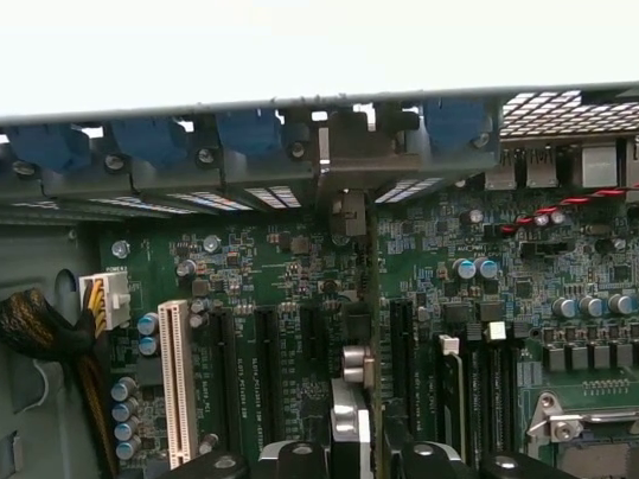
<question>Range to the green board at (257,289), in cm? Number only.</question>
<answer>21.5</answer>
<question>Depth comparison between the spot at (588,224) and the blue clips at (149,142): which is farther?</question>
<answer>spot at (588,224)</answer>
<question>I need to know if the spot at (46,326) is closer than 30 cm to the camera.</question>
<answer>yep</answer>
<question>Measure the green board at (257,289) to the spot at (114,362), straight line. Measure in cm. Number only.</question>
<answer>7.5</answer>
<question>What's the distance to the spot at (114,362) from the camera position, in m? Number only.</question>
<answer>0.216</answer>
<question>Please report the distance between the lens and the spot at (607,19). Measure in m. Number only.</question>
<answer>0.064</answer>
